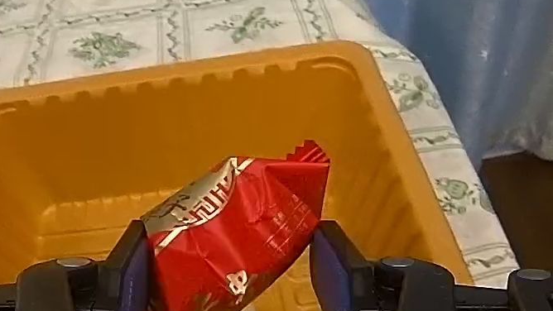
Where would the orange plastic tray seen at column 49, row 169 land, bottom or top, once the image is given a quarter-turn clockwise? Top.
Which side, right or left, should the arm veer to avoid clipping the orange plastic tray seen at column 49, row 169? Right.
